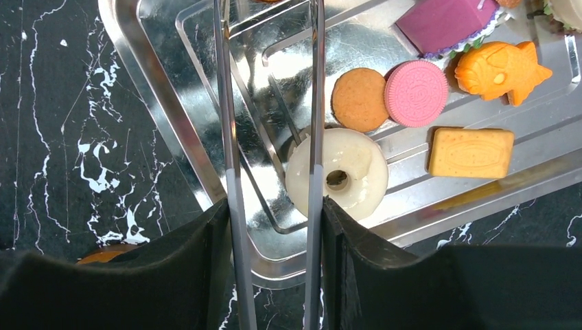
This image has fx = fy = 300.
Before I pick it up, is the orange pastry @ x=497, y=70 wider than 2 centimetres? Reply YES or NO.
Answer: YES
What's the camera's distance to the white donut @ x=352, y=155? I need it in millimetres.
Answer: 190 millimetres
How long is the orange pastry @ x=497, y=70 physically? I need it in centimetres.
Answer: 6.6 centimetres
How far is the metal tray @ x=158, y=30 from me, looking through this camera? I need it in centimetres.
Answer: 20.0 centimetres
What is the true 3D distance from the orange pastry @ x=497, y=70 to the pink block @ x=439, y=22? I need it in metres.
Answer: 0.055 metres
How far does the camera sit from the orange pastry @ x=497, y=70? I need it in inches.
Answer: 7.4 inches
